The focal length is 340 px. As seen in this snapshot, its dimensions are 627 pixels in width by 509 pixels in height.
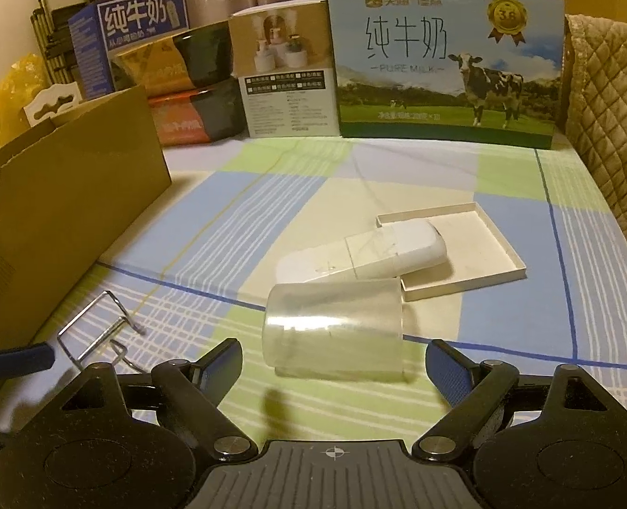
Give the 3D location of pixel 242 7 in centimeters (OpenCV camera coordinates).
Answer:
(-31.9, -105.8, 121.3)

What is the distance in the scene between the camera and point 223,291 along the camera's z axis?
0.796 feet

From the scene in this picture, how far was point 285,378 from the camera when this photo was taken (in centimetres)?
18.2

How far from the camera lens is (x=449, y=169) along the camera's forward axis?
13.16 inches

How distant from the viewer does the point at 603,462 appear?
0.123 feet

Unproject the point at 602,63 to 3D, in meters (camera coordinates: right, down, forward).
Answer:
(0.400, -0.274, 0.308)

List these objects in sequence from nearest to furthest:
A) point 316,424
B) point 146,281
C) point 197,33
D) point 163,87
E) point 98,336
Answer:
point 316,424 → point 98,336 → point 146,281 → point 197,33 → point 163,87

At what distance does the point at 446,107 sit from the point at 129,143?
356 millimetres

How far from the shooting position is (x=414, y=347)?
186mm

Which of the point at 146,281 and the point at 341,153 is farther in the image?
the point at 341,153

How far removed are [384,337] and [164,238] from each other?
23.4cm

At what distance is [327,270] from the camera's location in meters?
0.21

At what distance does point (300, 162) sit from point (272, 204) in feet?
0.29

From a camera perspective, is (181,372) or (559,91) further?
(559,91)

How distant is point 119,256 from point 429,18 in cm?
40.2

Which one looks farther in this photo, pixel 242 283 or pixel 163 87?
pixel 163 87

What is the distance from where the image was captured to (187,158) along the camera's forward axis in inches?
17.90

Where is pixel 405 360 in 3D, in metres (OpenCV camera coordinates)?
(0.049, 0.058, 0.181)

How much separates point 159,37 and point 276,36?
306 millimetres

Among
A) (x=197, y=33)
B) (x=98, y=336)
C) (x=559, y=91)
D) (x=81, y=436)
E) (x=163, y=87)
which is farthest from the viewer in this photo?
(x=163, y=87)

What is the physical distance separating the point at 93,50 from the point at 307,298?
1.825ft

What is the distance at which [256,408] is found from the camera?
17.0cm

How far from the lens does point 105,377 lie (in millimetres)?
75
